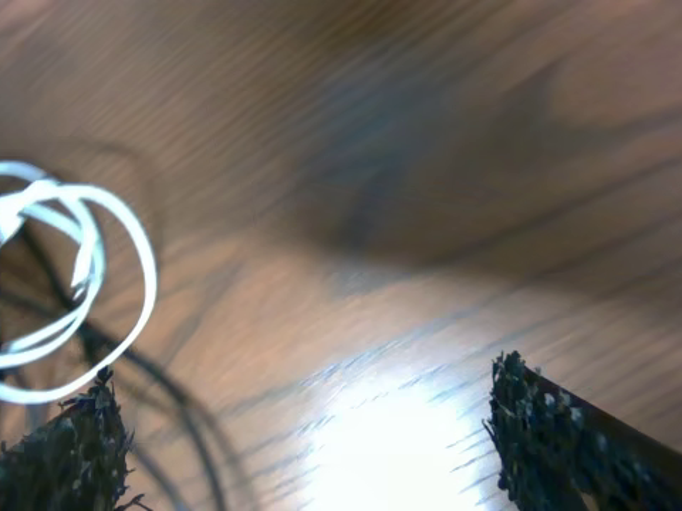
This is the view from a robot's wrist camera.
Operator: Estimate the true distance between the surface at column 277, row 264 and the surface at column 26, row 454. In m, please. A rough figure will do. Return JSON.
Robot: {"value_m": 0.15}
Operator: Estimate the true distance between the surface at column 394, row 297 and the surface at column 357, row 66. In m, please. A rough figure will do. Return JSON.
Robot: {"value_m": 0.11}
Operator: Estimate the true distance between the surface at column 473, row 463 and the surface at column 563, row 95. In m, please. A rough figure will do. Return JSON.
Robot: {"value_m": 0.15}
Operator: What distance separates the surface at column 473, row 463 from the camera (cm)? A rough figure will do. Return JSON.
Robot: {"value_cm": 20}
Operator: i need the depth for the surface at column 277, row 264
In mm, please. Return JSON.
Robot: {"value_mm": 214}
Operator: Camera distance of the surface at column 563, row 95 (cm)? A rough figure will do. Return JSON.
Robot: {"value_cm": 20}
